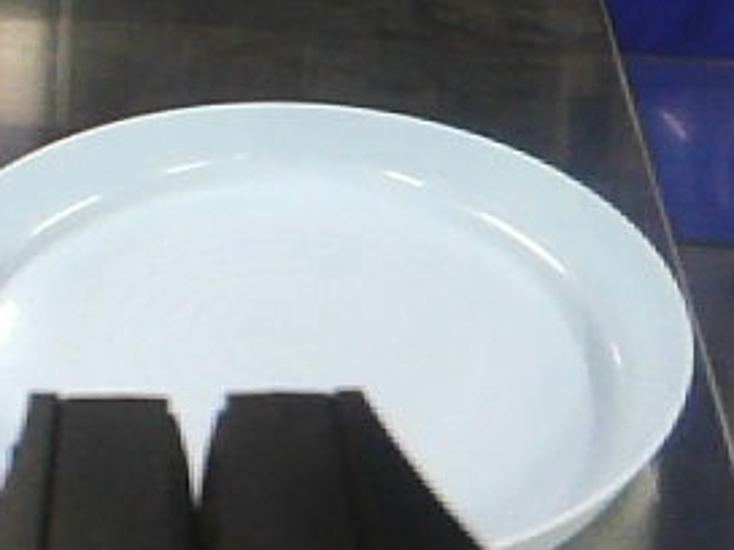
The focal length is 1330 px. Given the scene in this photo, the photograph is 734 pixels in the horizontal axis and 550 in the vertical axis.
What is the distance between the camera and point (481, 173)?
1.258 ft

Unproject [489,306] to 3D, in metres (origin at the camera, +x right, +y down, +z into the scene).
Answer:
(0.031, 0.008, 0.349)

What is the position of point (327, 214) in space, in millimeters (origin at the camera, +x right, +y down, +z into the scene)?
(-11, -17, 380)

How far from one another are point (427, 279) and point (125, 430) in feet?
0.833

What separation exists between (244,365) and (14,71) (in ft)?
0.606

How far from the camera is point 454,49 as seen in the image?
482 millimetres

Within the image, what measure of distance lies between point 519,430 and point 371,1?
248mm

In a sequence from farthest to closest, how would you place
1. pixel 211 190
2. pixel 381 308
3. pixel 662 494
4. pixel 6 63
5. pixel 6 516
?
pixel 6 63 → pixel 211 190 → pixel 381 308 → pixel 662 494 → pixel 6 516

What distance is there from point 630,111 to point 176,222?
0.540ft

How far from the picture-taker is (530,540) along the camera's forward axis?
0.860ft

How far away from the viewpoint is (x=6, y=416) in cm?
30.1

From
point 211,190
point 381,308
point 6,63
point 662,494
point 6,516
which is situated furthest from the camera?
point 6,63

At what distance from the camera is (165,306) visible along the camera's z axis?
34.1 cm

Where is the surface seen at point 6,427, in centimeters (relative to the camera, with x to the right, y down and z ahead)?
(-8.0, 3.5, 29.8)

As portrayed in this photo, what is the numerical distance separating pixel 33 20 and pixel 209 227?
0.167m

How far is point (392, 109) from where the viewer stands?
44.2 cm

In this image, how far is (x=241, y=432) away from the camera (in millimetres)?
108

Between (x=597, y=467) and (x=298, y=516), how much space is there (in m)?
0.205

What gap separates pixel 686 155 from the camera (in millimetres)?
1051

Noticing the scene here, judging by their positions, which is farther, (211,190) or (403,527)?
(211,190)

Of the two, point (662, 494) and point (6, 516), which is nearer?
point (6, 516)

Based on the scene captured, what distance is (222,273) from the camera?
13.95 inches

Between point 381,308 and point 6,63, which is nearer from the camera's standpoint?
point 381,308
